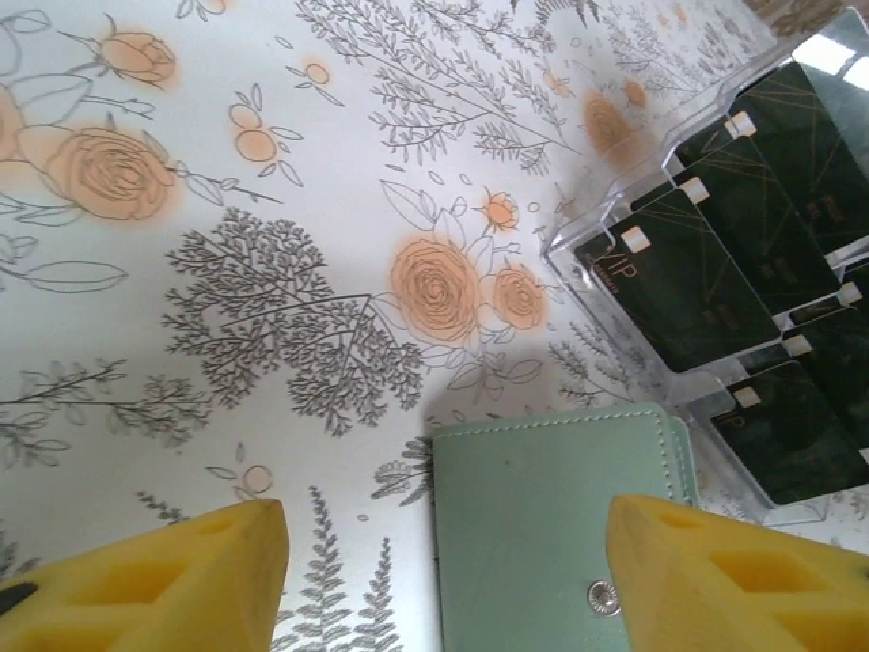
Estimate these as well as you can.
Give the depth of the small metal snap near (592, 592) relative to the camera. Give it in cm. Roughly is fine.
~14 cm

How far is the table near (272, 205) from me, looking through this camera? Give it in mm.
~165 mm

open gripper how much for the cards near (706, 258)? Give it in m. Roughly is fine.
~0.05 m

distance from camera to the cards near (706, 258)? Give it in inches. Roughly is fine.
~9 in

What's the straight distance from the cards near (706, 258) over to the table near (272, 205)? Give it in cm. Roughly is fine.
~18 cm

